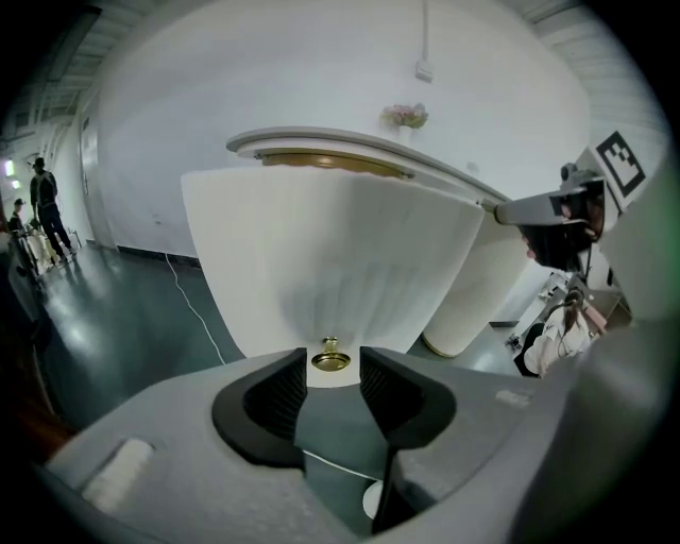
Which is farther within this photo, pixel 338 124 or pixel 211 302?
pixel 211 302

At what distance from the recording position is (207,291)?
33.86 inches

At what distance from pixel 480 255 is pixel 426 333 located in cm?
50.0

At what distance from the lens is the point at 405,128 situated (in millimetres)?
518

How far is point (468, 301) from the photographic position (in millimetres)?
570

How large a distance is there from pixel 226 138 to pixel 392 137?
856 mm

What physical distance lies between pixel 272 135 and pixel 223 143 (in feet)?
2.737

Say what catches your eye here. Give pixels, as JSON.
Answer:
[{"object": "small gold knob", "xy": [332, 359]}]

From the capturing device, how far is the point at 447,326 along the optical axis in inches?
26.03

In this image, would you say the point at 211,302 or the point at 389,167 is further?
the point at 211,302

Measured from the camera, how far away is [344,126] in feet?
1.977

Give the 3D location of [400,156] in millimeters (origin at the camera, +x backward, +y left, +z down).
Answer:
(-219, -102, -185)

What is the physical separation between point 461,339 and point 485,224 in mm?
540

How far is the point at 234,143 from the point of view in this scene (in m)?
0.225

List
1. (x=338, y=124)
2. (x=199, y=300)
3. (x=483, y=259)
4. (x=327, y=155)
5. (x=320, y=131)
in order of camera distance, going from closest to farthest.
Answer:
1. (x=320, y=131)
2. (x=327, y=155)
3. (x=483, y=259)
4. (x=338, y=124)
5. (x=199, y=300)

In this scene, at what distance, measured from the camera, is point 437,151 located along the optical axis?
62.2cm

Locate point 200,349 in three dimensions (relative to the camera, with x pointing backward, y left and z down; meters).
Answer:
(-0.605, 0.677, 0.390)

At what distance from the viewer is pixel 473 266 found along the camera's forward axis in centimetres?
54.1
